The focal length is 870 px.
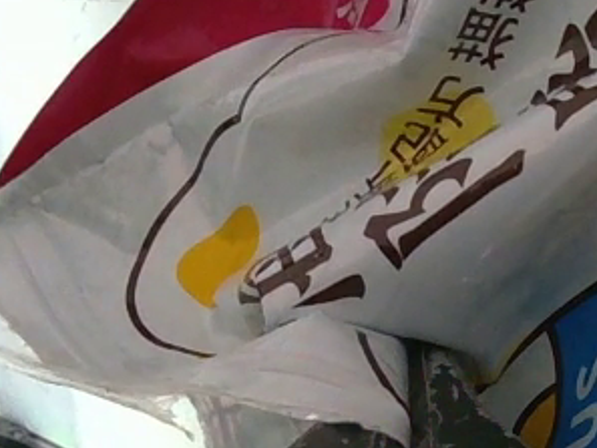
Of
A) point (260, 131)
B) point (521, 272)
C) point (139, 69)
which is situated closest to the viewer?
point (521, 272)

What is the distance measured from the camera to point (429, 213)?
0.122 m

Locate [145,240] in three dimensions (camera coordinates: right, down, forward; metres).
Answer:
(-0.026, 0.003, 0.158)

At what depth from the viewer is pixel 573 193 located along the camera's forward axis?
12.5 centimetres

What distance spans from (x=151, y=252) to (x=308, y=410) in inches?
2.32

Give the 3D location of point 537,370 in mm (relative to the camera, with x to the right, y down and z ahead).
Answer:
(38, 24, 135)

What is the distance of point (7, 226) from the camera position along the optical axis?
0.169m

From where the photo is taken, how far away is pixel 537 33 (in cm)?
14.1

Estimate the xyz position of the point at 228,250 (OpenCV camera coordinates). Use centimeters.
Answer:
(-1.1, 0.5, 15.0)

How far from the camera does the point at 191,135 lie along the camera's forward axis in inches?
6.41

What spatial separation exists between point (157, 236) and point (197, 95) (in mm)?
28

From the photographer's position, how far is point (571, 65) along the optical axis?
138 mm

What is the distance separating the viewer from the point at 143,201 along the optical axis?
161mm

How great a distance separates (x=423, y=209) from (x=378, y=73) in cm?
3.3

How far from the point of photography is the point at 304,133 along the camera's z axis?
0.493 feet

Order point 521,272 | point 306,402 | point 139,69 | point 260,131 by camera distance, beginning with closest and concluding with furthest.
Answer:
point 306,402, point 521,272, point 260,131, point 139,69

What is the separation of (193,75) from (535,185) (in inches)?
2.95

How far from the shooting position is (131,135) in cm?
16.8

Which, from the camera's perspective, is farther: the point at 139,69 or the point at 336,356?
the point at 139,69

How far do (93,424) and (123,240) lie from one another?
458mm

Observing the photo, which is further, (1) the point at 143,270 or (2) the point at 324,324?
(1) the point at 143,270

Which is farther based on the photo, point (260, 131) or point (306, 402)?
point (260, 131)
